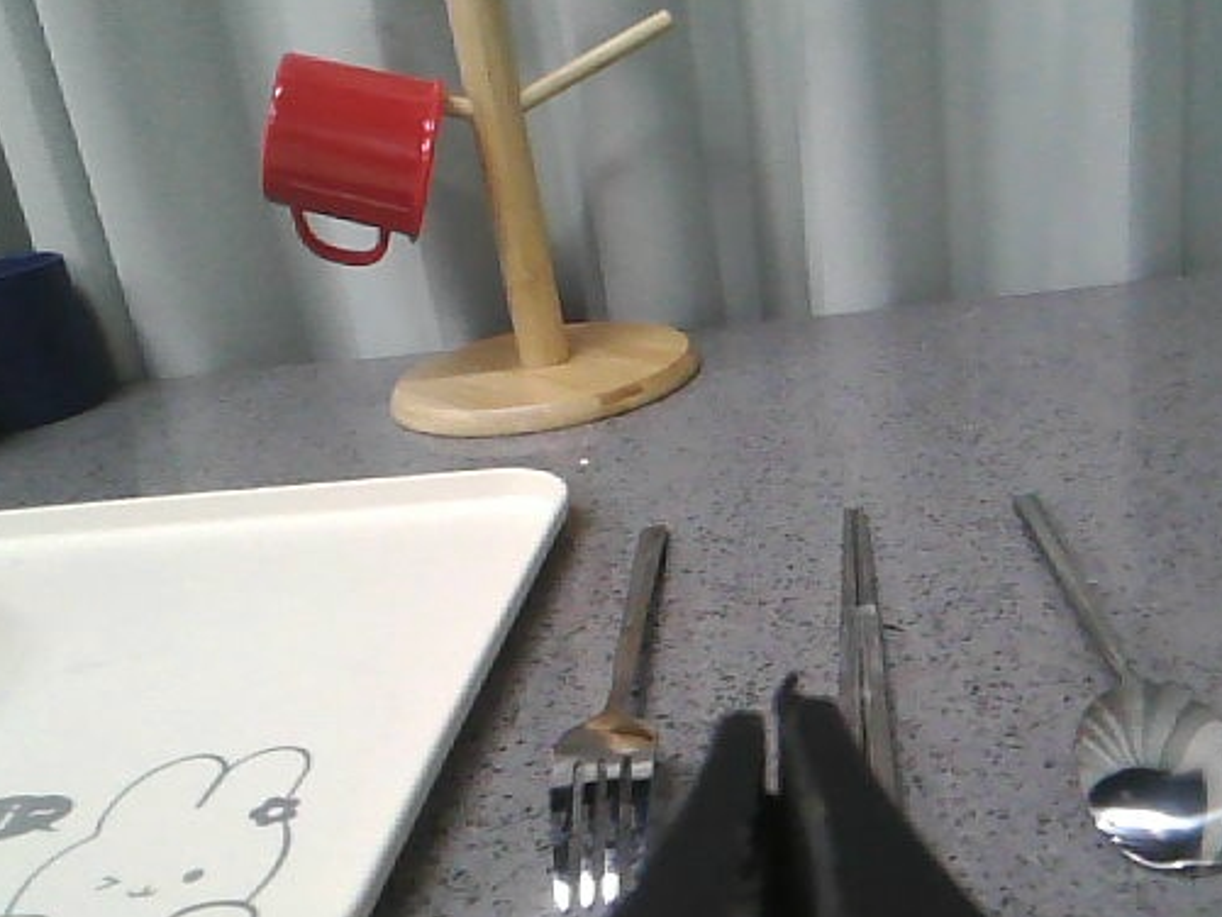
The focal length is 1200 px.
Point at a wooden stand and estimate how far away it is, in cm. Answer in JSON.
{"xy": [547, 374], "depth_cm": 57.5}
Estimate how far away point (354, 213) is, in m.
0.526
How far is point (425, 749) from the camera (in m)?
0.283
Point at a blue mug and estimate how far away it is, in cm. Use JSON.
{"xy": [47, 354], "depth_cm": 62.6}
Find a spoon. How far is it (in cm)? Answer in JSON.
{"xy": [1169, 776], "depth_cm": 25.6}
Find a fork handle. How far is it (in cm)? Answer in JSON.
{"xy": [654, 537], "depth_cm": 41.0}
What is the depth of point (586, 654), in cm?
34.5
